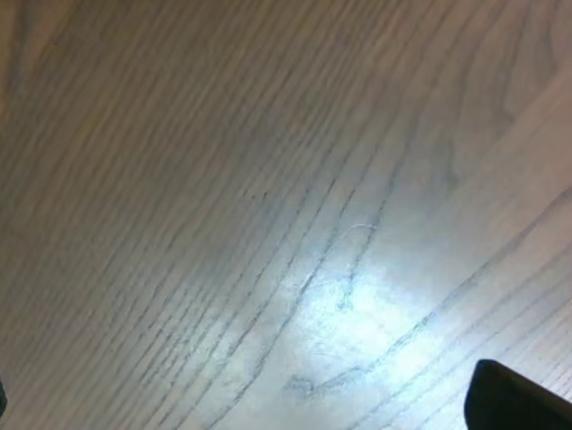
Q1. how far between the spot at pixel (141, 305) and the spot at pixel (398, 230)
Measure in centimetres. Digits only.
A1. 12.3

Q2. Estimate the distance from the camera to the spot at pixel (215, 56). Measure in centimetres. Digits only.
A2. 19.2

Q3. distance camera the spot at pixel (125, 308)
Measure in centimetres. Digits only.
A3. 21.6

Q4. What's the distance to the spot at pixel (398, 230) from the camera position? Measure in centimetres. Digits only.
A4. 23.3

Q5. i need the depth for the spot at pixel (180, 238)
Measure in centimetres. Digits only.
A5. 21.1

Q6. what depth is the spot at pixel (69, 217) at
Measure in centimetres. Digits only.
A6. 19.8

